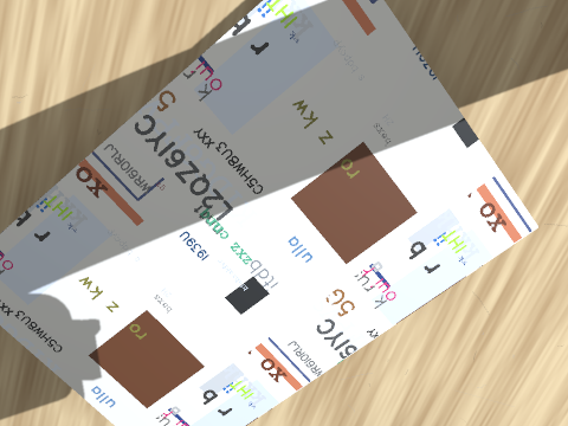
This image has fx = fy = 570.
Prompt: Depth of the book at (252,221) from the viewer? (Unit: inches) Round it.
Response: 9 in

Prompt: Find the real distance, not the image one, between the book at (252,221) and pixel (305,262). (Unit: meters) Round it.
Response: 0.03 m

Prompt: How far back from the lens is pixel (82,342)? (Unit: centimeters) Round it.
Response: 24 cm

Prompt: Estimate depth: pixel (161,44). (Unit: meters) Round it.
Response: 0.21 m

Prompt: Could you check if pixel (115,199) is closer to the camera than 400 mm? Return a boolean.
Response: true

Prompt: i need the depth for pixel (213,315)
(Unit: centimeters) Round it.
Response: 23 cm

